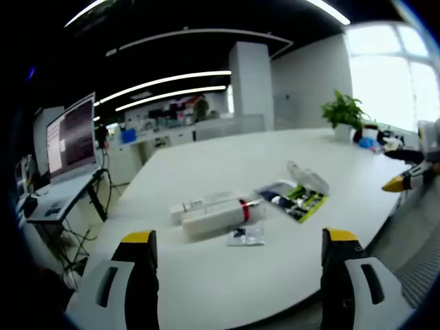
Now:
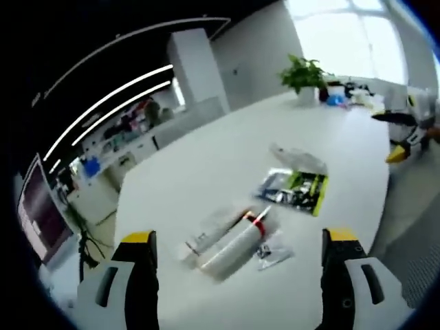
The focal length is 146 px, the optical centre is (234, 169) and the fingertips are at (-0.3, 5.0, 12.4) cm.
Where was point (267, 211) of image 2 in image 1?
[258, 202]
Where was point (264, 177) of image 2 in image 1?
[270, 182]
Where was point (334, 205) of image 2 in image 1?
[323, 219]
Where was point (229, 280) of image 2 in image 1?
[200, 243]
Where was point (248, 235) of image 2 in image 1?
[234, 213]
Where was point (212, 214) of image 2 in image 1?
[212, 193]
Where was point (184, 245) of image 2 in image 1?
[180, 205]
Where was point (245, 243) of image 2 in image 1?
[228, 219]
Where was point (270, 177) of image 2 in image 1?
[276, 183]
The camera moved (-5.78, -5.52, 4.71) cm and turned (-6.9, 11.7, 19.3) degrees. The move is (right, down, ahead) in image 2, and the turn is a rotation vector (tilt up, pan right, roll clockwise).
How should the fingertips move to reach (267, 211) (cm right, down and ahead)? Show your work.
Match in image 1: (258, 202)
Lens distortion: small
Corrected for the turn = (258, 202) rotated by (6.9, -11.7, -19.3) degrees = (235, 179)
Parallax in x = 235 - 267 = -32 px
Pixels from centre = 235 - 234 = 1 px
Depth = (focal length · move right - pixels from centre · move ahead) / parallax = (146 · (-5.78) - 1 · 4.71) / (-32) = (-843.88 - 4.71) / (-32) = -848.59 / (-32) = 26.5 cm
Right of the camera ≈ 6.3 cm
Down from the camera ≈ 8.0 cm
Offset = (right, down, depth) - fingertips = (6.3, 8.0, 26.5) - (-0.3, 5.0, 12.4) = (6.6, 3.0, 14.1) cm
Is that point where the fingertips would close? no
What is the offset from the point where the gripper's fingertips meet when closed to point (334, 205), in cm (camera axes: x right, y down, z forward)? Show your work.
Match in image 1: (323, 219)
Lens distortion: too large to triangulate
Estimated depth ≈ 23.6 cm
Right of the camera ≈ 20.0 cm
Down from the camera ≈ 7.1 cm
Offset = (right, down, depth) - fingertips = (20.0, 7.1, 23.6) - (-0.3, 5.0, 12.4) = (20.3, 2.1, 11.2) cm
Is that point where the fingertips would close? no
